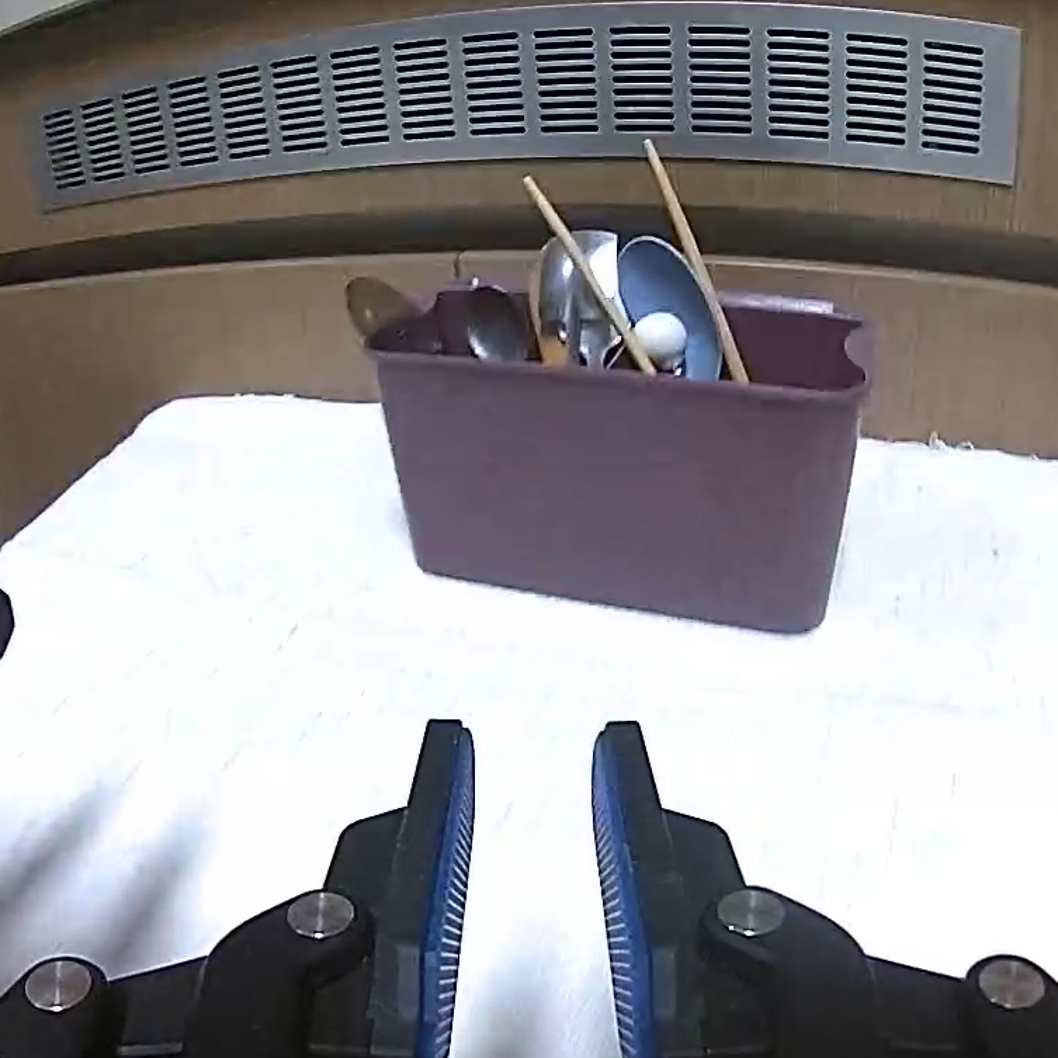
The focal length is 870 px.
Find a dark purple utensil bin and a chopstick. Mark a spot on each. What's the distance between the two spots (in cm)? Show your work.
Dark purple utensil bin: pixel (609, 488), depth ≈ 31.7 cm
Chopstick: pixel (663, 183), depth ≈ 33.0 cm
Offset across the image ≈ 12.8 cm
Depth offset = 33.0 - 31.7 = 1.3 cm
Straight-line distance = √(offset across the image² + depth offset²) = √(12.8² + 1.3²) = 12.9 cm
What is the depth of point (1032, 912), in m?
0.210
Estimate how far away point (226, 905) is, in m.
0.241
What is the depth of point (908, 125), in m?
0.353
